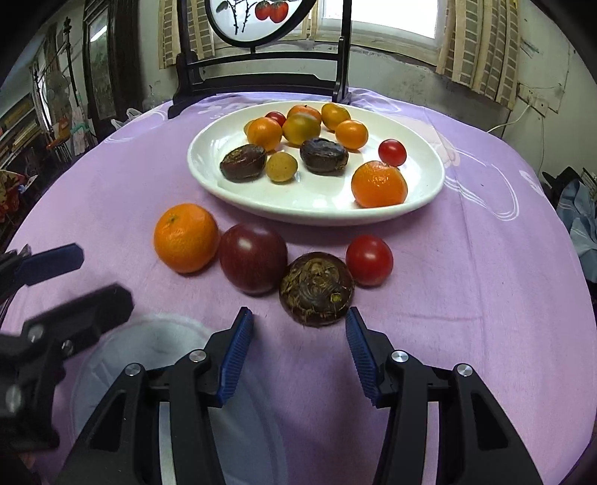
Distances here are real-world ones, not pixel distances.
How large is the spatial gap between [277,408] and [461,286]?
0.483 ft

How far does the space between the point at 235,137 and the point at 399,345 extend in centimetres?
26.8

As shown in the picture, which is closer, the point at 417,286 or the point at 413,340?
the point at 413,340

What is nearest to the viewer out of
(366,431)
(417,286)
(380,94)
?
(366,431)

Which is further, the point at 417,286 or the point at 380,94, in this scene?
the point at 380,94

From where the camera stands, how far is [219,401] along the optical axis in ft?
0.20

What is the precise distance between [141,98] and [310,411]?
1761 mm

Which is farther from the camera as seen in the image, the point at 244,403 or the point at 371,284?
the point at 371,284

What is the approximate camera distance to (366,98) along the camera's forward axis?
1.247ft

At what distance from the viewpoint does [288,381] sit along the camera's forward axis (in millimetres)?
105

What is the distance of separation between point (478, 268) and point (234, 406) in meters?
0.20

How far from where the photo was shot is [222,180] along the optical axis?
189 millimetres

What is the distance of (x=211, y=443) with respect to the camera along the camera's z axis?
0.144 feet

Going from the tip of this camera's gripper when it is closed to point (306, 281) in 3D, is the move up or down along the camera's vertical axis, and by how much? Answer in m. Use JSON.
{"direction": "up", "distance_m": 0.022}

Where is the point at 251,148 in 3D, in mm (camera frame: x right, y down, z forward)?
(-43, -93, 184)

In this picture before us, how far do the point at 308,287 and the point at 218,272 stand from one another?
0.207ft

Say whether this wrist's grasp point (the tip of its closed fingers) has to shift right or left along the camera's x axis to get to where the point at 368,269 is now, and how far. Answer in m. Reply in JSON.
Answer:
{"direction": "right", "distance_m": 0.038}

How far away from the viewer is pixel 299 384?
10.5 centimetres

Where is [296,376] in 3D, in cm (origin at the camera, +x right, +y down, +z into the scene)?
(-0.2, 6.3, 10.7)

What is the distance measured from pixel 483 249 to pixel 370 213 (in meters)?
0.12

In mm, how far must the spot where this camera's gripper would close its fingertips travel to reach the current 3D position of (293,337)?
13

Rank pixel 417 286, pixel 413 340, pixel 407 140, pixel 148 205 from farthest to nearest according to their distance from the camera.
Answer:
pixel 407 140, pixel 148 205, pixel 417 286, pixel 413 340

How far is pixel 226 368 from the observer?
0.241ft

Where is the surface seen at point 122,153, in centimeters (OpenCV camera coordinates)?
(-29.1, -16.5, 26.7)

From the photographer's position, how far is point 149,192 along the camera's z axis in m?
0.20

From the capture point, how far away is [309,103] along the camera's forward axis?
0.918 feet

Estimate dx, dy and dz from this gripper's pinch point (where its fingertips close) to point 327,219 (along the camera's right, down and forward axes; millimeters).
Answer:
(15, -56, 0)
